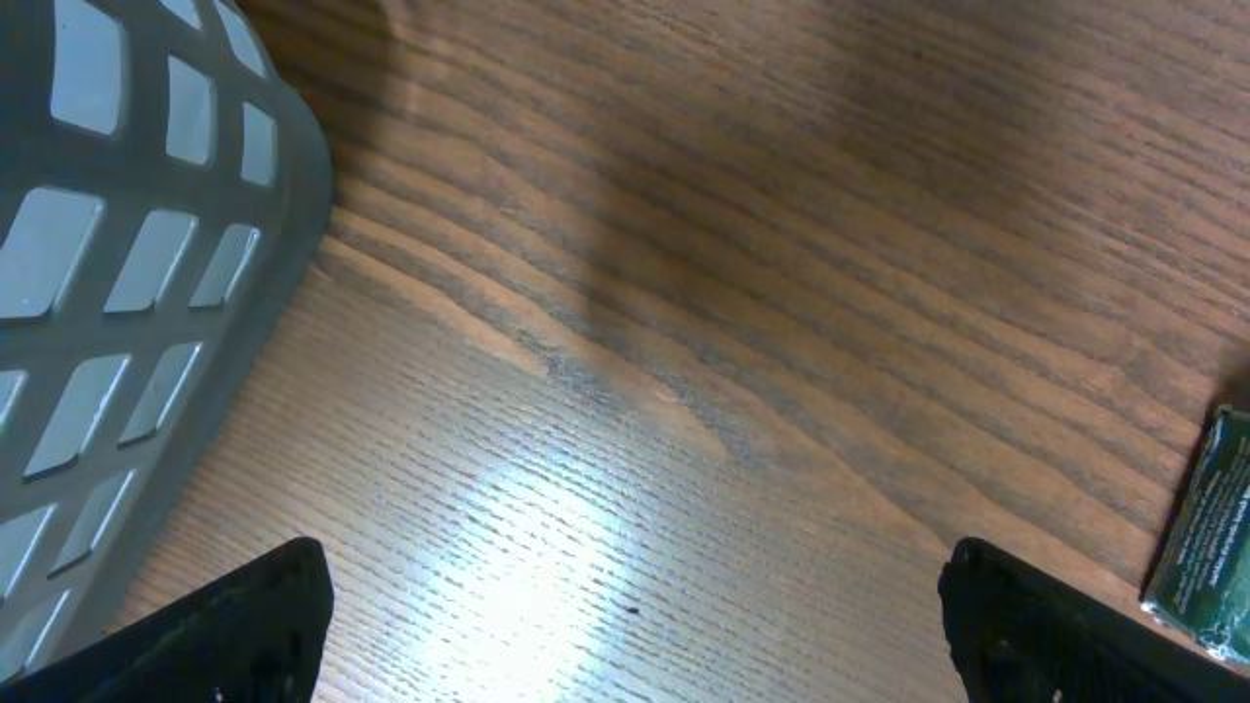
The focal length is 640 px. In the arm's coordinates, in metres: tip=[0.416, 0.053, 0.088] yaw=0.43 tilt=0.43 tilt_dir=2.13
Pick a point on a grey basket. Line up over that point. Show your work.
Grey basket: pixel (166, 157)
Where the gripper would land: (648, 453)
Gap right in the picture ~ -0.089 m
Gap up in the picture ~ 0.069 m
Picture right, in the arm's axes = (cos(yaw), sin(yaw)) = (cos(0.43), sin(0.43)) = (0.909, 0.417)
Picture up, in the arm's axes = (-sin(yaw), cos(yaw)) = (-0.417, 0.909)
Move = gap right * picture right + gap up * picture up = -0.089 * (0.909, 0.417) + 0.069 * (-0.417, 0.909) = (-0.110, 0.026) m
Target = tip + move = (0.416, 0.053) + (-0.110, 0.026) = (0.306, 0.079) m
Distance to move = sqrt((-0.110)**2 + 0.026**2) = 0.113 m
Lined up before the move (within 0.02 m)? 0.113 >= 0.02, so no
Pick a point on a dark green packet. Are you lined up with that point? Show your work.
Dark green packet: pixel (1196, 598)
Where the gripper would land: (648, 453)
Gap right in the picture ~ 0.152 m
Gap up in the picture ~ -0.034 m
Picture right, in the arm's axes = (cos(yaw), sin(yaw)) = (cos(0.43), sin(0.43)) = (0.909, 0.417)
Picture up, in the arm's axes = (-sin(yaw), cos(yaw)) = (-0.417, 0.909)
Move = gap right * picture right + gap up * picture up = 0.152 * (0.909, 0.417) + (-0.034) * (-0.417, 0.909) = (0.152, 0.032) m
Target = tip + move = (0.416, 0.053) + (0.152, 0.032) = (0.568, 0.085) m
Distance to move = sqrt(0.152**2 + 0.032**2) = 0.155 m
Lined up (within 0.02 m)? 0.155 >= 0.02, so no
